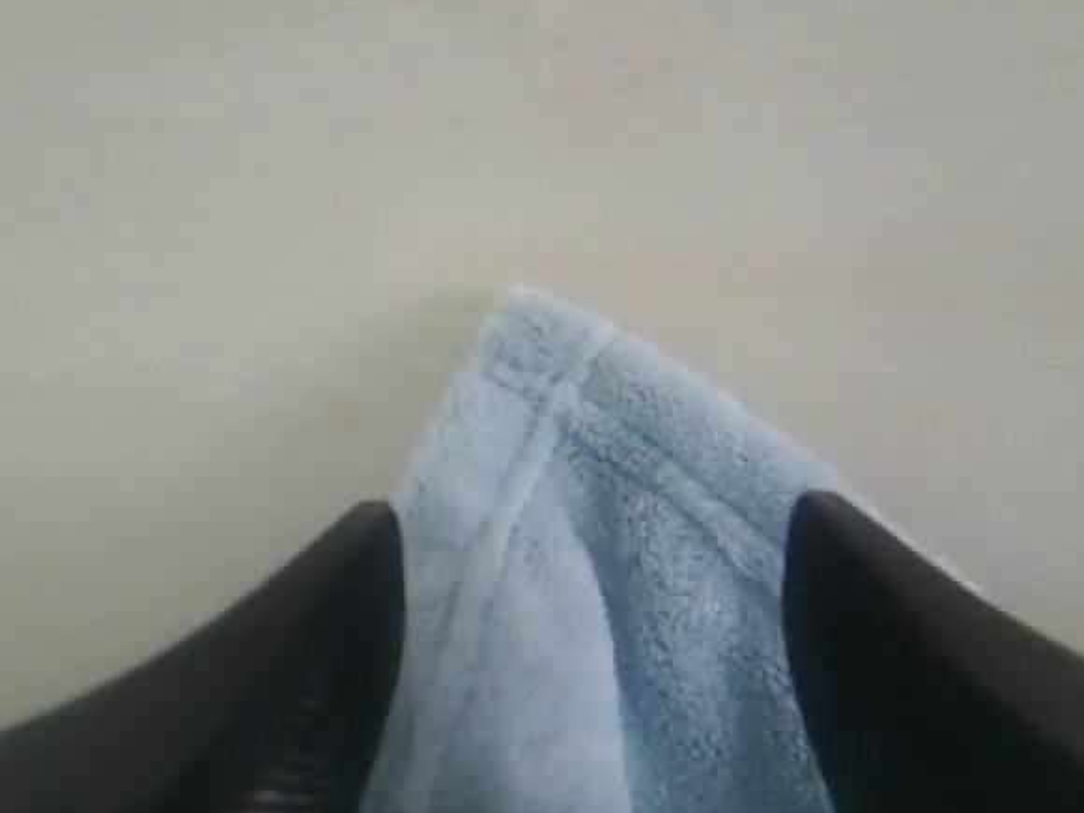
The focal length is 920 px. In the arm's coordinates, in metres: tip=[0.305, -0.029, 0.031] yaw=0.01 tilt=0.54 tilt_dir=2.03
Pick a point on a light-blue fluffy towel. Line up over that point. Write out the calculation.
Light-blue fluffy towel: pixel (636, 589)
Where the gripper would land: (659, 575)
Gap right in the image ≈ -0.004 m
Gap up in the image ≈ -0.002 m
Image right, in the arm's axes = (cos(yaw), sin(yaw)) = (cos(0.01), sin(0.01)) = (1.000, 0.010)
Image up, in the arm's axes = (-sin(yaw), cos(yaw)) = (-0.010, 1.000)
Move = gap right × image right + gap up × image up = -0.004 × (1.000, 0.010) + (-0.002) × (-0.010, 1.000) = (-0.004, -0.002) m
Target = tip + move = (0.305, -0.029) + (-0.004, -0.002) = (0.301, -0.031) m
Length of the move = √((-0.004)² + (-0.002)²) = 0.004 m
Lined up to begin with (within 0.02 m)? 0.004 < 0.02, so yes
